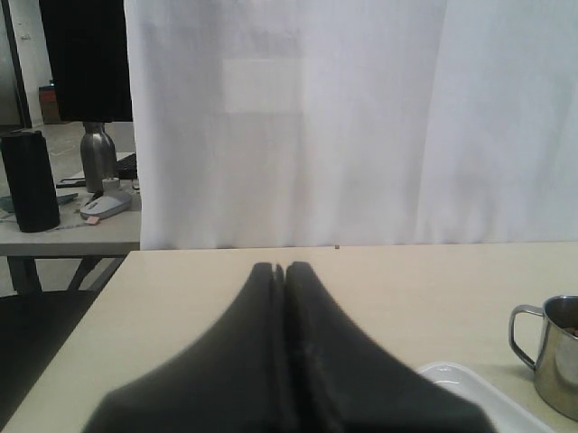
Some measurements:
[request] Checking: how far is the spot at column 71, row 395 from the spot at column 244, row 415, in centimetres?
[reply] About 46.6 centimetres
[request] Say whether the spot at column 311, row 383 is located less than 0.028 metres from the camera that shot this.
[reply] Nope
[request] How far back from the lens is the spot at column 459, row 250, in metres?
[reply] About 0.703 metres
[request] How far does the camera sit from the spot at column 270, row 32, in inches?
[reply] About 23.7 inches
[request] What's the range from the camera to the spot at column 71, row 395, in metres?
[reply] About 0.434 metres
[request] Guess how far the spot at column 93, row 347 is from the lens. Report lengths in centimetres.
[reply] About 50.2 centimetres
